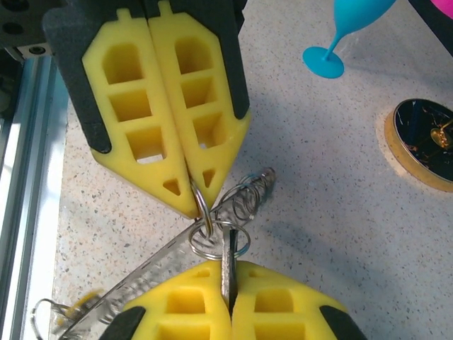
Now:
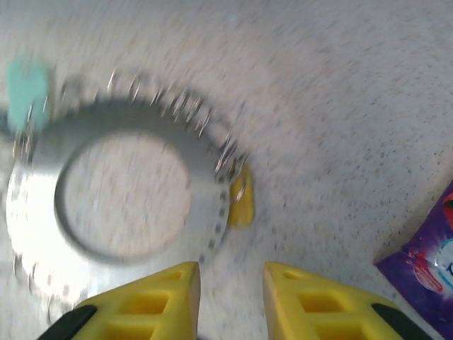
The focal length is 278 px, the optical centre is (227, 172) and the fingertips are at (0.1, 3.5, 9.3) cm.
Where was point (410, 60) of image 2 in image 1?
[434, 245]
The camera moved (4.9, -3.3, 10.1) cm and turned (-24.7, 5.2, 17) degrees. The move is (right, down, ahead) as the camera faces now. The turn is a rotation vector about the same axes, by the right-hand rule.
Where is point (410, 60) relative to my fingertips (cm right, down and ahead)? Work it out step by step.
In image 1: (434, 245)
Lens distortion: small
With the camera's turn undone = (434, 245) rotated by (24.7, -5.2, -17) degrees = (396, 66)
Shift in x = 396 - 410 = -14 px
Pixels from centre = 396 - 227 = 169 px
Depth = (focal length · move right - pixels from centre · move ahead) / shift = (278 · 4.9 - 169 · 10.1) / (-14) = (1362.2 - 1706.9) / (-14) = -344.7 / (-14) = 24.6 cm
Right of the camera ≈ 16.4 cm
Down from the camera ≈ -10.0 cm
From the fingertips = (right, down, depth) - fingertips = (16.4, -10.0, 24.6) - (0.1, 3.5, 9.3) = (16.3, -13.5, 15.3) cm
Is that point where the fingertips would close? no
